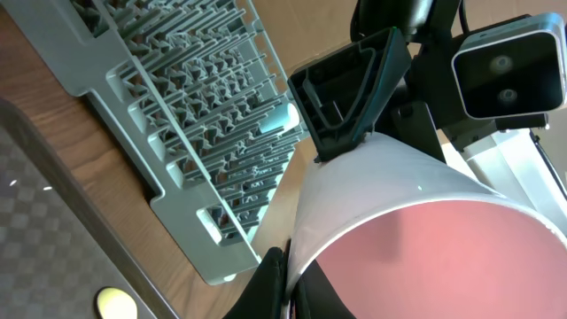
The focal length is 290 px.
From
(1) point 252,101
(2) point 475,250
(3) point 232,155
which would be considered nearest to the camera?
(2) point 475,250

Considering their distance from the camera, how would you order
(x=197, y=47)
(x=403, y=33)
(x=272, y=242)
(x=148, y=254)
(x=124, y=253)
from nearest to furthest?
(x=403, y=33)
(x=124, y=253)
(x=148, y=254)
(x=197, y=47)
(x=272, y=242)

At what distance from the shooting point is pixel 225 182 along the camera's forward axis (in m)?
0.51

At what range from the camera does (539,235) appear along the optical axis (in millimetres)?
74

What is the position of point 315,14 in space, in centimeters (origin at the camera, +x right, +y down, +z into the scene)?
(7.9, -38.3, 75.5)

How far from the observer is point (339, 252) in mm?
125

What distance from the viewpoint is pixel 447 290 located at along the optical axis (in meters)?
0.10

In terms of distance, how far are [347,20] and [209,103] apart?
0.45 meters

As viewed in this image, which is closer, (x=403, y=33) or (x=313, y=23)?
(x=403, y=33)

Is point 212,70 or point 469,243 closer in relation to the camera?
point 469,243

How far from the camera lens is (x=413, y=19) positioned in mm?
201

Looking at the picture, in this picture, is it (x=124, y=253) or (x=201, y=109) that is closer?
(x=124, y=253)

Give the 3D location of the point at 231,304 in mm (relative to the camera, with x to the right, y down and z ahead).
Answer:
(-87, 232, 461)

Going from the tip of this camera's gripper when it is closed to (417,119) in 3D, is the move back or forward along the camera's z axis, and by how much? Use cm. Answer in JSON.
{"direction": "forward", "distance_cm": 6.8}

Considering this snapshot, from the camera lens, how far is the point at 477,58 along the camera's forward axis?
153mm

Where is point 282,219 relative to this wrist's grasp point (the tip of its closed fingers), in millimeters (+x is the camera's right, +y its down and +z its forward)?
(-8, 112, 617)

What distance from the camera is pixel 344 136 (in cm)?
11.9

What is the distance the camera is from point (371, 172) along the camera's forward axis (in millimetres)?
84

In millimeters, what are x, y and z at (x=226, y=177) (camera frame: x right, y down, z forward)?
(-109, 32, 531)

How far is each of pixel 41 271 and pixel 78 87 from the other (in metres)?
0.19

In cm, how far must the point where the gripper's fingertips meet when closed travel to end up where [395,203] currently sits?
4.7

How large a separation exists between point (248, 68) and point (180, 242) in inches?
19.14

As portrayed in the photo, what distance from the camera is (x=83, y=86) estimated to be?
317 mm

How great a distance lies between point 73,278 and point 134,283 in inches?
2.56

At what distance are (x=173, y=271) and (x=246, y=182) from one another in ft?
0.72

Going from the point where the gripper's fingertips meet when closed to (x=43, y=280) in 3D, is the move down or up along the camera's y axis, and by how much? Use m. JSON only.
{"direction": "down", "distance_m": 0.073}

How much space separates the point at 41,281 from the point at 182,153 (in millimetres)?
173
